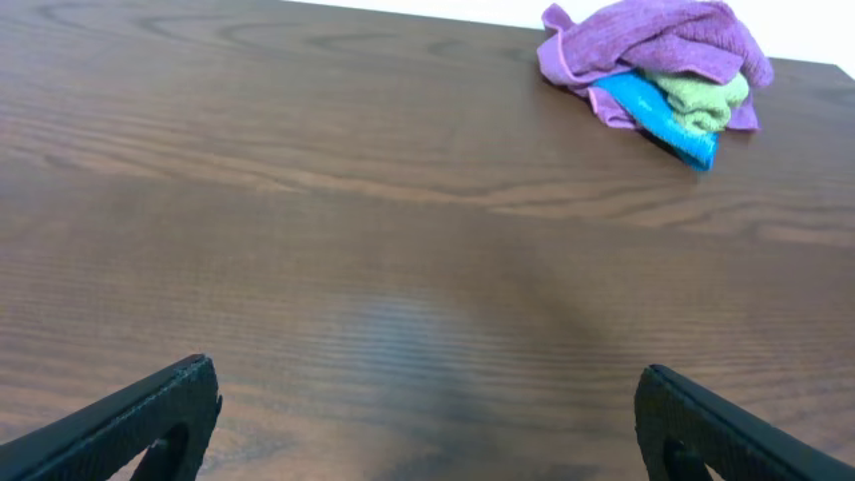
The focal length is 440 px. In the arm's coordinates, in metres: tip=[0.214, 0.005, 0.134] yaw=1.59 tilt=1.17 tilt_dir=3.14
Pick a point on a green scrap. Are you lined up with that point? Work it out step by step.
Green scrap: pixel (702, 98)
Where the gripper would land if it went straight down: below the picture
Offset right in the picture ≈ 0.254 m
Offset up in the picture ≈ 0.320 m
Picture right, in the arm's axes = (cos(yaw), sin(yaw)) = (cos(1.59), sin(1.59)) = (-0.019, 1.000)
Picture up, in the arm's axes = (-sin(yaw), cos(yaw)) = (-1.000, -0.019)
Move = offset right · picture right + offset up · picture up = 0.254 · (-0.019, 1.000) + 0.320 · (-1.000, -0.019) = (-0.325, 0.248) m
Goal = tip + move = (0.214, 0.005) + (-0.325, 0.248) = (-0.111, 0.253) m
Length of the move = √((-0.325)² + 0.248²) = 0.409 m
Lined up (within 0.02 m)? 0.409 ≥ 0.02, so no
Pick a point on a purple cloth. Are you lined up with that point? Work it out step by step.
Purple cloth: pixel (653, 39)
Where the gripper would land if it went straight down: below the picture
Offset right in the picture ≈ 0.214 m
Offset up in the picture ≈ 0.371 m
Picture right, in the arm's axes = (cos(yaw), sin(yaw)) = (cos(1.59), sin(1.59)) = (-0.019, 1.000)
Picture up, in the arm's axes = (-sin(yaw), cos(yaw)) = (-1.000, -0.019)
Move = offset right · picture right + offset up · picture up = 0.214 · (-0.019, 1.000) + 0.371 · (-1.000, -0.019) = (-0.375, 0.207) m
Goal = tip + move = (0.214, 0.005) + (-0.375, 0.207) = (-0.161, 0.212) m
Length of the move = √((-0.375)² + 0.207²) = 0.428 m
Lined up (within 0.02 m)? 0.428 ≥ 0.02, so no
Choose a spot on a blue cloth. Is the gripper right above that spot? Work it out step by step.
Blue cloth: pixel (653, 120)
Where the gripper would land if it went straight down: below the picture
Offset right in the picture ≈ 0.219 m
Offset up in the picture ≈ 0.317 m
Picture right, in the arm's axes = (cos(yaw), sin(yaw)) = (cos(1.59), sin(1.59)) = (-0.019, 1.000)
Picture up, in the arm's axes = (-sin(yaw), cos(yaw)) = (-1.000, -0.019)
Move = offset right · picture right + offset up · picture up = 0.219 · (-0.019, 1.000) + 0.317 · (-1.000, -0.019) = (-0.321, 0.213) m
Goal = tip + move = (0.214, 0.005) + (-0.321, 0.213) = (-0.107, 0.218) m
Length of the move = √((-0.321)² + 0.213²) = 0.385 m
Lined up (within 0.02 m)? 0.385 ≥ 0.02, so no
